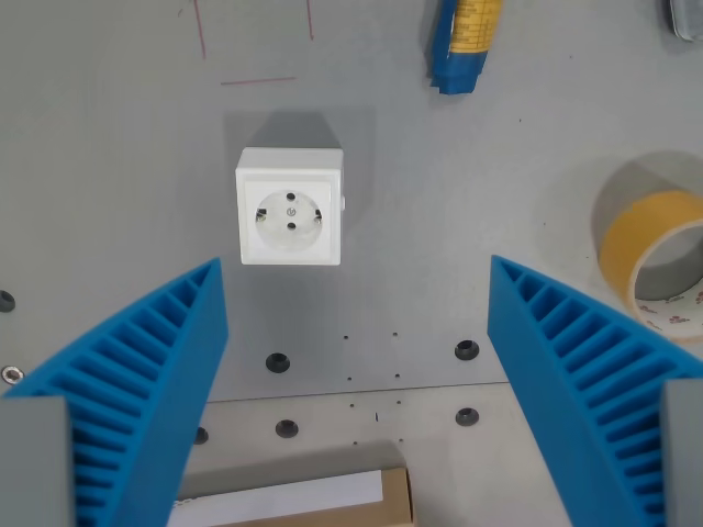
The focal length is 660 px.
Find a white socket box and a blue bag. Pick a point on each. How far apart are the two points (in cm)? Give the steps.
White socket box: pixel (290, 206), depth ≈ 40.6 cm
Blue bag: pixel (461, 42), depth ≈ 36.7 cm
Gap in the image plane ≈ 13.1 cm
Depth gap = 40.6 - 36.7 = 3.9 cm
Straight-line distance = √(gap in the image plane² + depth gap²) = √(13.1² + 3.9²) = 13.7 cm
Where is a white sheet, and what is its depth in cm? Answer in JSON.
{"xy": [297, 500], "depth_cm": 52.6}
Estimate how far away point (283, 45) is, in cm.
40.0
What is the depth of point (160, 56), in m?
0.40
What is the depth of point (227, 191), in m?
0.44
